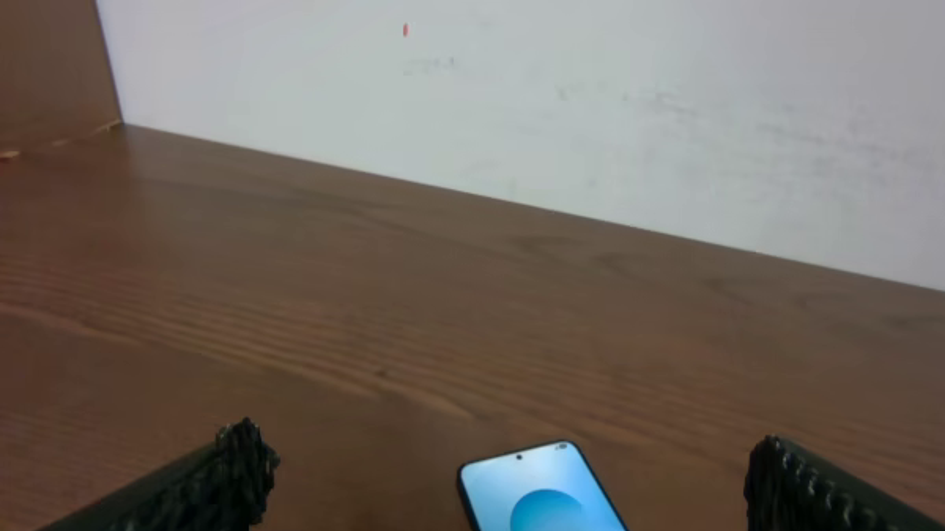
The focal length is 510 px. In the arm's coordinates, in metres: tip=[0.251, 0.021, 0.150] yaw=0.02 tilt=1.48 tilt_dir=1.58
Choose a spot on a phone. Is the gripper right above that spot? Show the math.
Phone: pixel (544, 519)
Spot straight below the gripper: below the image
Error right in the image: about 0.045 m
Error up in the image: about 0.095 m
Image right, in the arm's axes = (cos(yaw), sin(yaw)) = (cos(0.02), sin(0.02)) = (1.000, 0.020)
Image up, in the arm's axes = (-sin(yaw), cos(yaw)) = (-0.020, 1.000)
Move = error right * image right + error up * image up = 0.045 * (1.000, 0.020) + 0.095 * (-0.020, 1.000) = (0.043, 0.096) m
New position = tip + move = (0.251, 0.021) + (0.043, 0.096) = (0.294, 0.117) m
Length of the move = sqrt(0.043^2 + 0.096^2) = 0.105 m
Lined up (within 0.02 m)? 0.105 >= 0.02, so no
